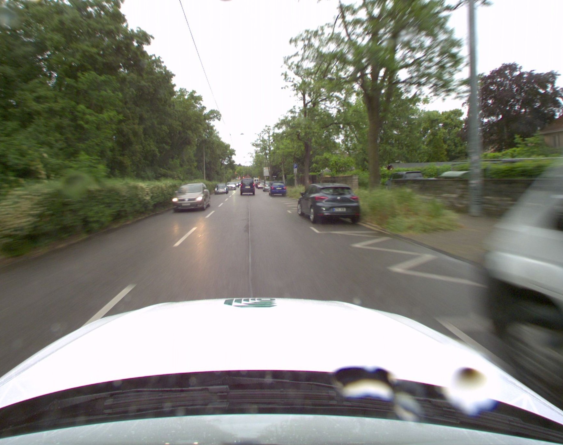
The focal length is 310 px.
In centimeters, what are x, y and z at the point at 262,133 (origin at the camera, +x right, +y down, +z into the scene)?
(-434, -1964, 6851)

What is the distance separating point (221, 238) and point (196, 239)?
0.67 metres

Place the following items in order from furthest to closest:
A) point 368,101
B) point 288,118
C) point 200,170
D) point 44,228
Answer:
point 200,170, point 288,118, point 368,101, point 44,228

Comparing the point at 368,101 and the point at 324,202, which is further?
the point at 368,101

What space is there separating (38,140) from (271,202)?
14372 millimetres

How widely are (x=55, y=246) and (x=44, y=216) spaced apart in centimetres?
91

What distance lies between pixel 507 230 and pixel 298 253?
446 centimetres

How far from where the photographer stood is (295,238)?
849 centimetres

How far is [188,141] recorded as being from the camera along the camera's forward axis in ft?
163

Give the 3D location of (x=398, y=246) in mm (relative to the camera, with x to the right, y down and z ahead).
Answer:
(2615, 491, 7664)

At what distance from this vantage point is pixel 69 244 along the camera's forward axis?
27.0 ft

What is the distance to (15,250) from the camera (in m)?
6.51

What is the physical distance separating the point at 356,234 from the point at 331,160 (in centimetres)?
3276

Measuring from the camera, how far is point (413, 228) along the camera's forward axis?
941 centimetres

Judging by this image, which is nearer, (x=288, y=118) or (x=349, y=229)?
(x=349, y=229)

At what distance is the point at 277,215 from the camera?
14.2 m

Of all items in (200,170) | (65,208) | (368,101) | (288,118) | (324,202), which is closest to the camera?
(65,208)

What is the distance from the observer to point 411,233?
931 cm

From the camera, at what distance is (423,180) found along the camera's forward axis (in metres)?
15.7

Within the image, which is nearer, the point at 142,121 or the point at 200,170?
the point at 142,121

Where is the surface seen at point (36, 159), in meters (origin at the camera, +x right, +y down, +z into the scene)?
(-12.41, -3.07, 14.30)

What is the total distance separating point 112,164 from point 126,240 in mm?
24440

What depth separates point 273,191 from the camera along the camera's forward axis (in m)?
31.6
